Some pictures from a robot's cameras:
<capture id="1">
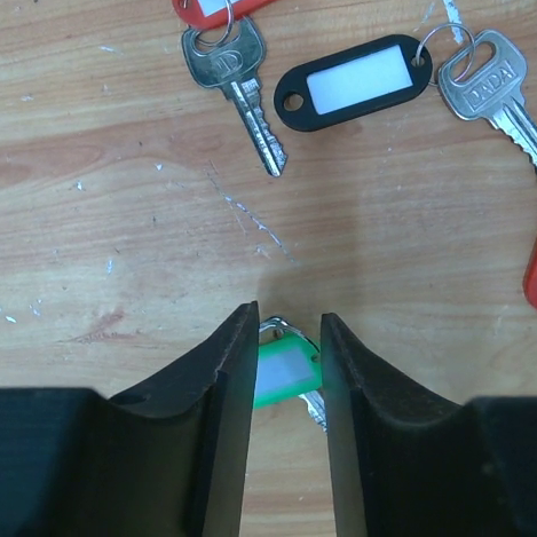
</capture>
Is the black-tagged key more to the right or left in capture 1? right
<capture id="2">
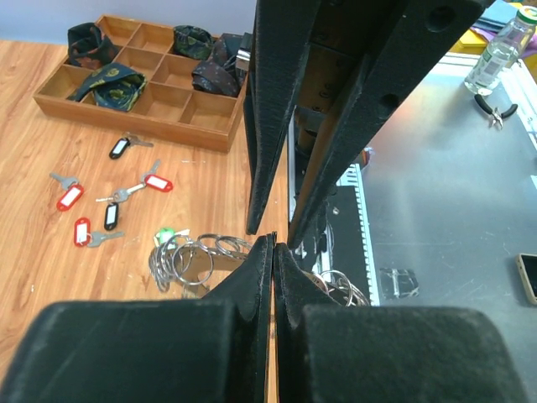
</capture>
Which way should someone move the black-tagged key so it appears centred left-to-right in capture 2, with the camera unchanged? right
